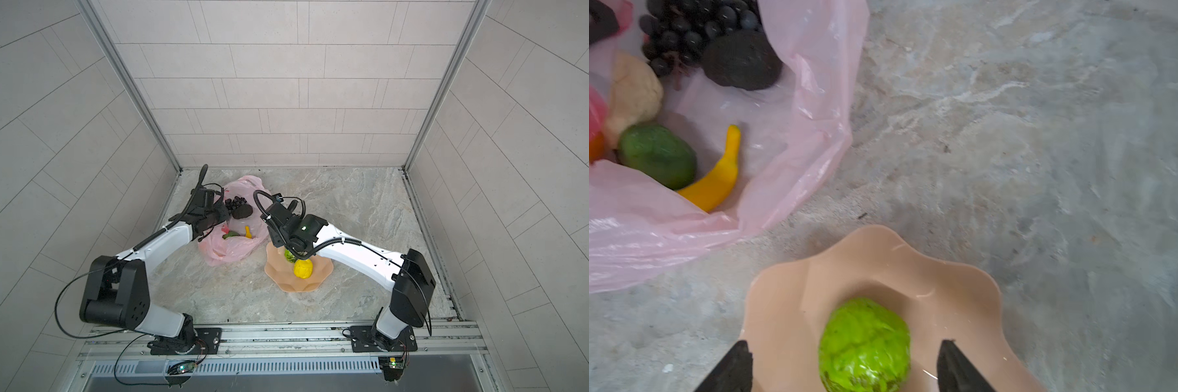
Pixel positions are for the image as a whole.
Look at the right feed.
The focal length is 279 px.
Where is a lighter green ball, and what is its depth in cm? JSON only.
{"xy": [863, 351], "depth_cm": 20.3}
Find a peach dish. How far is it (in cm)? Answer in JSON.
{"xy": [786, 283], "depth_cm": 23.3}
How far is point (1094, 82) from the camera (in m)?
0.340
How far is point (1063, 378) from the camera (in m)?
0.266
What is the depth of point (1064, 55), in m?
0.349
